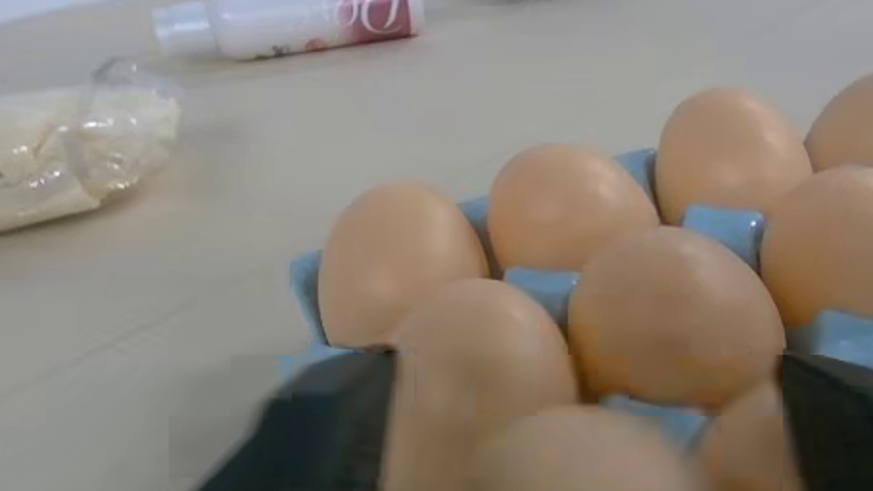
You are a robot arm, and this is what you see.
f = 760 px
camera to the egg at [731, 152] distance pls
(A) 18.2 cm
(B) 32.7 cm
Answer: A
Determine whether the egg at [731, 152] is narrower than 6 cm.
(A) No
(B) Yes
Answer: B
